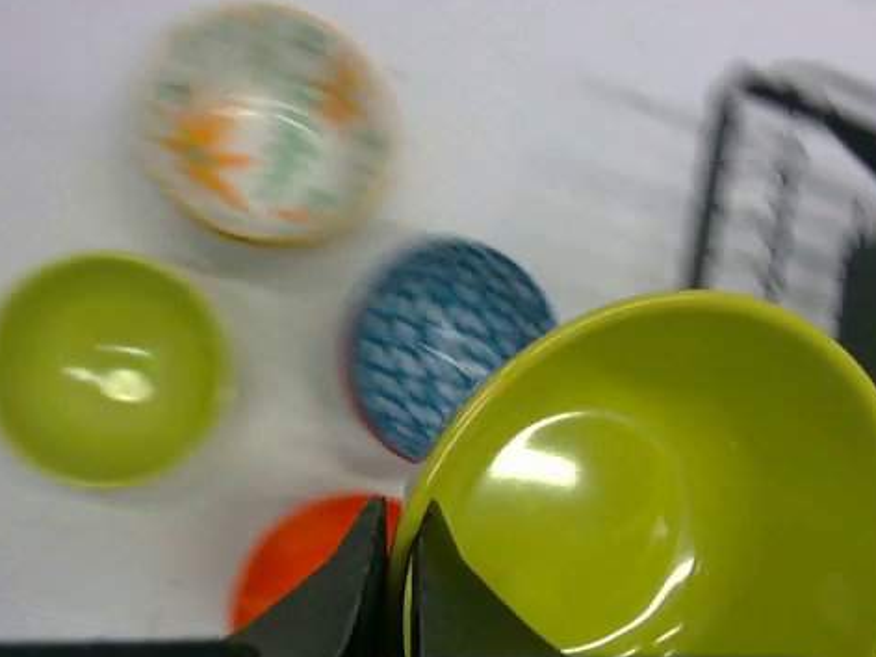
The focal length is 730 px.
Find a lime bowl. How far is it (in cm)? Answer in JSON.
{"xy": [676, 483], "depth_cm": 17.9}
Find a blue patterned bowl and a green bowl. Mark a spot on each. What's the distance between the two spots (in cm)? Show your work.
Blue patterned bowl: at (450, 310), depth: about 38.1 cm
Green bowl: at (103, 351), depth: about 36.2 cm
Difference in the image plane: about 17.6 cm
Depth difference = 38.1 - 36.2 = 1.9 cm
Total distance = sqrt(difference in the image plane^2 + depth difference^2) = sqrt(17.6^2 + 1.9^2) = 17.7 cm
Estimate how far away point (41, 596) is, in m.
0.37
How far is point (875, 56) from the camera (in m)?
0.51
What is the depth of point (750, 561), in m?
0.17
